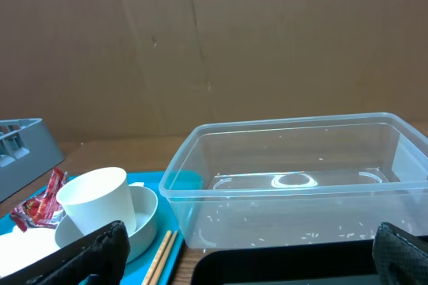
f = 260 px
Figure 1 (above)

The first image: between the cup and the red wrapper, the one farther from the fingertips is the red wrapper.
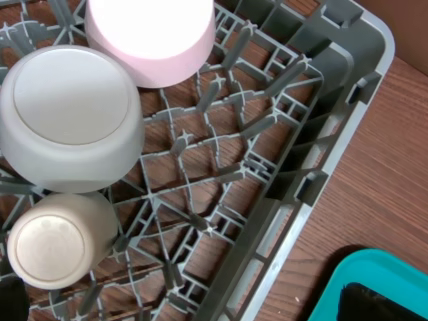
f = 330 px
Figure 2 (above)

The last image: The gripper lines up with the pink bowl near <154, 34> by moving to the left.
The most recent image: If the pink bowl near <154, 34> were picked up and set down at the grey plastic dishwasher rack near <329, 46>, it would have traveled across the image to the right.
